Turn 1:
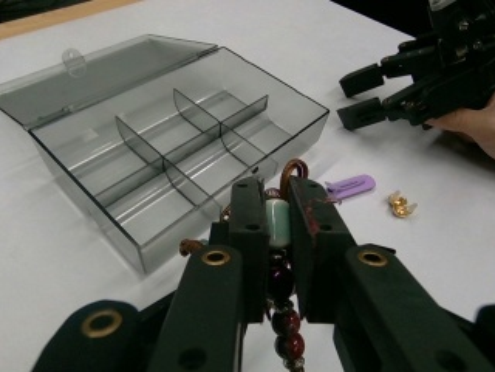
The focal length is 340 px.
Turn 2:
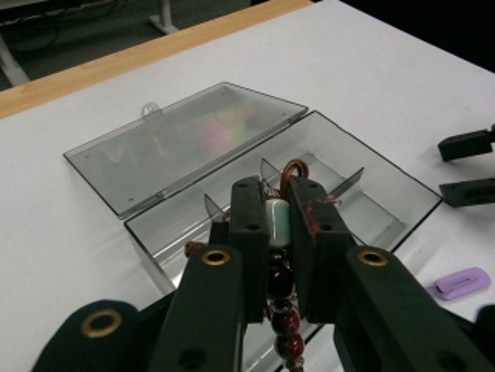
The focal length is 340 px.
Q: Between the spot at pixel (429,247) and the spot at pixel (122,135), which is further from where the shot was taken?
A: spot at pixel (122,135)
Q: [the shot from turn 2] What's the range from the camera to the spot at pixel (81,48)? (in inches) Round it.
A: 64
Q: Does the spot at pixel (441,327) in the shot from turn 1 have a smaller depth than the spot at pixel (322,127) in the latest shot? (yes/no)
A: yes
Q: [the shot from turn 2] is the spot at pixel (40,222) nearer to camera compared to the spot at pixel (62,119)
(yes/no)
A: yes
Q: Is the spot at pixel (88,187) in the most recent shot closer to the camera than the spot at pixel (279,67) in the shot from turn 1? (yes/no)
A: yes
